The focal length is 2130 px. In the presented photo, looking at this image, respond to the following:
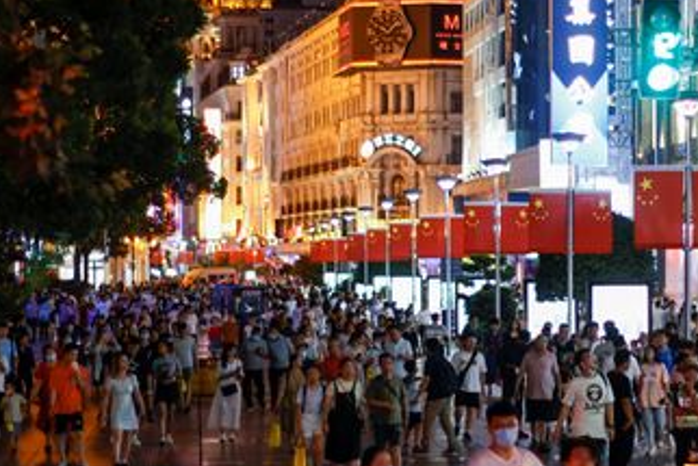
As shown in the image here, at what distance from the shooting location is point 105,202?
1406 inches

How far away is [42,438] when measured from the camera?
92.8ft

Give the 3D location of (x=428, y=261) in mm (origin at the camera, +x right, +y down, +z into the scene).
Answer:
(2708, 965, 73055)

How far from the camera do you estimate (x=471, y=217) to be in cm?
5573

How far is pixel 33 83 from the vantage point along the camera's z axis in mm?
7941

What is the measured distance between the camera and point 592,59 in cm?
7791

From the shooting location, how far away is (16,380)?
34875mm

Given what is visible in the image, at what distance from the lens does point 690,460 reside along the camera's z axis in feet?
72.4

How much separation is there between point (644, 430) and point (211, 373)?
22.4 feet

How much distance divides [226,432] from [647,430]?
20.3ft

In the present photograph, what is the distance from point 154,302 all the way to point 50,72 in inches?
2543

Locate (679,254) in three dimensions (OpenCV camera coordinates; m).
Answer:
(10.57, 0.69, 67.78)

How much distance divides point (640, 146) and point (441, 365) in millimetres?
50493

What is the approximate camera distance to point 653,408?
28233mm

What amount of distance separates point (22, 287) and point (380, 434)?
162 feet

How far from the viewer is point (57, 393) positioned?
2753 cm

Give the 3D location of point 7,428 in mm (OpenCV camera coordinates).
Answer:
(-5252, 3012, 33391)
